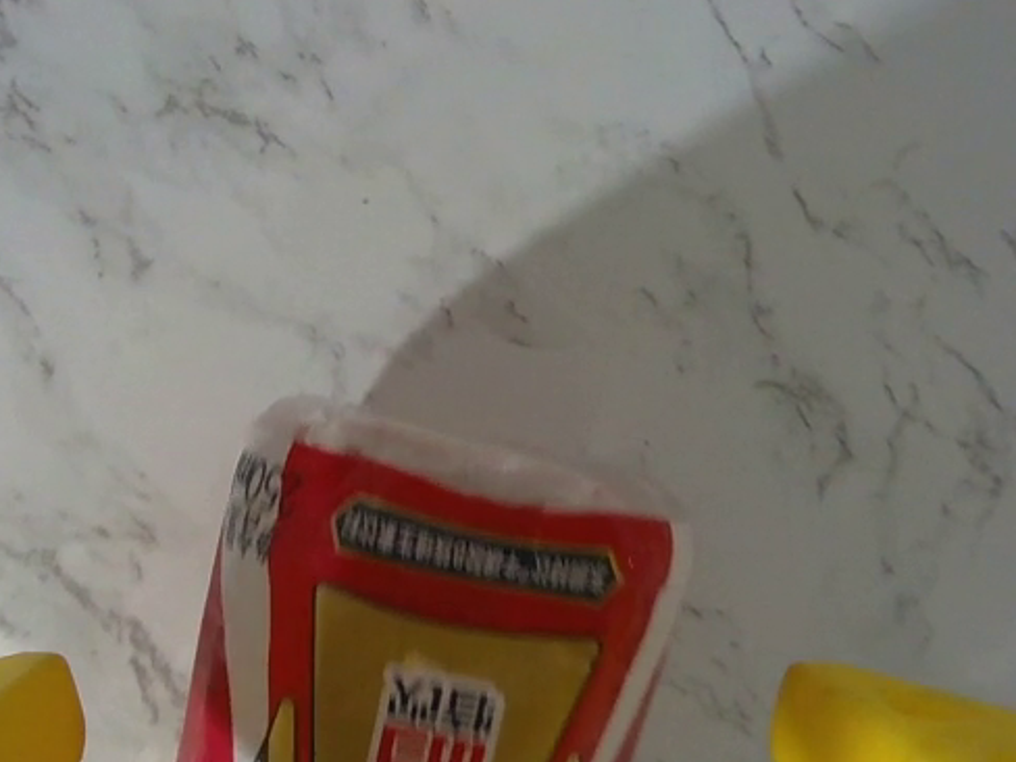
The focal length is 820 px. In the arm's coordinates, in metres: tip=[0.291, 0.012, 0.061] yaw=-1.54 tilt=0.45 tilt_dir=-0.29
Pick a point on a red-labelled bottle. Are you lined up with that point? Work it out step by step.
Red-labelled bottle: at (421, 723)
Where the gripper would land: (425, 702)
Gap right in the image ≈ -0.002 m
Gap up in the image ≈ 0.000 m
Image right, in the arm's axes = (cos(yaw), sin(yaw)) = (cos(-1.54), sin(-1.54)) = (0.031, -1.000)
Image up, in the arm's axes = (-sin(yaw), cos(yaw)) = (1.000, 0.031)
Move = gap right × image right + gap up × image up = -0.002 × (0.031, -1.000) + 0.000 × (1.000, 0.031) = (0.000, 0.002) m
New position = tip + move = (0.291, 0.012) + (0.000, 0.002) = (0.291, 0.014) m
Distance to move = √(0.000² + 0.002²) = 0.002 m
Lined up (within 0.02 m)? 0.002 < 0.02, so yes
